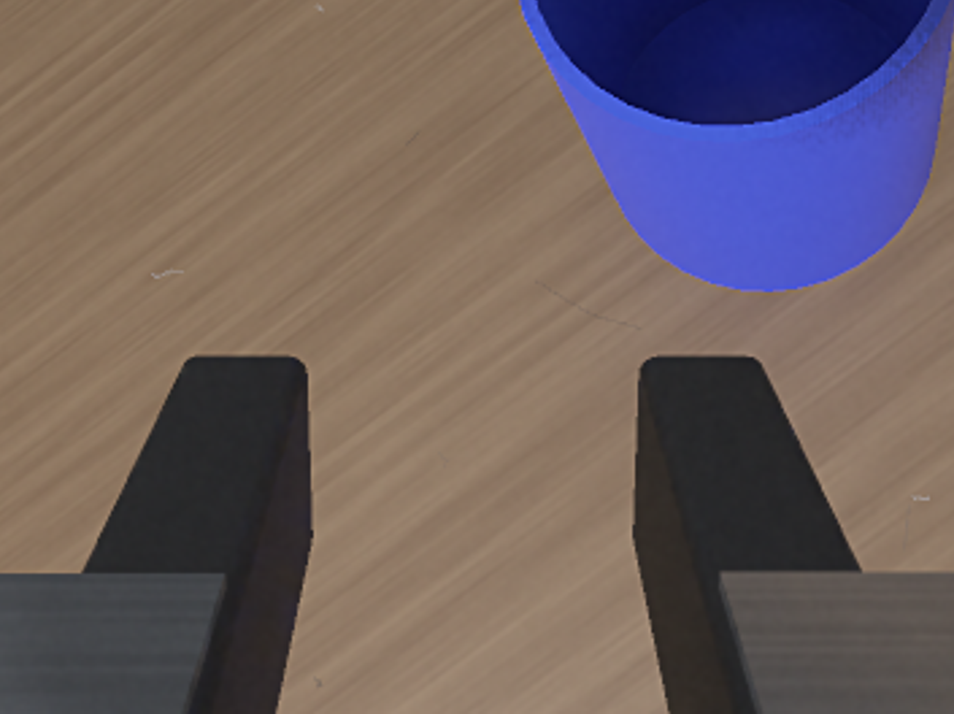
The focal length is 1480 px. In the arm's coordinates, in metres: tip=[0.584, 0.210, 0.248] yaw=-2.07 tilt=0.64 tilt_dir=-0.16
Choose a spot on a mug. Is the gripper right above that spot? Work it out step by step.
Mug: pixel (749, 1)
Where the gripper would land if lowered vertically: (704, 585)
Error right in the picture: about 0.019 m
Error up in the picture: about 0.146 m
Picture right, in the arm's axes = (cos(yaw), sin(yaw)) = (cos(-2.07), sin(-2.07)) = (-0.479, -0.878)
Picture up, in the arm's axes = (-sin(yaw), cos(yaw)) = (0.878, -0.479)
Move = error right * picture right + error up * picture up = 0.019 * (-0.479, -0.878) + 0.146 * (0.878, -0.479) = (0.119, -0.087) m
Target = tip + move = (0.584, 0.210) + (0.119, -0.087) = (0.703, 0.123) m
Length of the move = sqrt(0.119^2 + (-0.087)^2) = 0.147 m
Lined up (within 0.02 m)? 0.147 >= 0.02, so no
